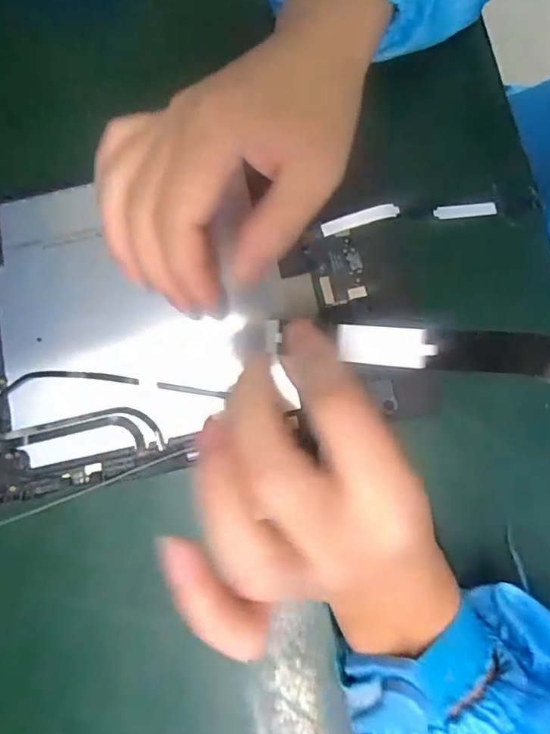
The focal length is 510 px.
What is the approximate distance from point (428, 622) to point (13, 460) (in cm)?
19.0

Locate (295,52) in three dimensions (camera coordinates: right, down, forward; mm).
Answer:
(9, -134, 197)

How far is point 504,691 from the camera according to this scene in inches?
9.10

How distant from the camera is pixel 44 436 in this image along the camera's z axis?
9.93 inches

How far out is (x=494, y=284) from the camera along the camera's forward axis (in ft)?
1.016

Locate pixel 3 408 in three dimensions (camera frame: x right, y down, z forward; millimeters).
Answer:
(-133, 18, 249)

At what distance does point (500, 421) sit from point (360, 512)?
167 mm

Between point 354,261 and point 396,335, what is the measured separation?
0.224ft

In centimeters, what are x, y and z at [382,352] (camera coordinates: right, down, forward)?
(3.8, -0.8, 19.8)

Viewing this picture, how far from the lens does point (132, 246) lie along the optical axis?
0.203 metres

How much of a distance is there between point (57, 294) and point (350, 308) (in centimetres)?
14.8

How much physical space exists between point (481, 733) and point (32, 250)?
0.270m

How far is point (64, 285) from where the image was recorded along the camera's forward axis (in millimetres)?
252

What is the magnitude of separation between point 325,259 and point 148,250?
0.303 ft

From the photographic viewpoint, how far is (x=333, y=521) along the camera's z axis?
0.173 m

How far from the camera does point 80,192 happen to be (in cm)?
24.3

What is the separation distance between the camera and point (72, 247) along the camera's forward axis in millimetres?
249

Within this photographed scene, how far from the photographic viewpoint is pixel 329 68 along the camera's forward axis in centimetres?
19.4
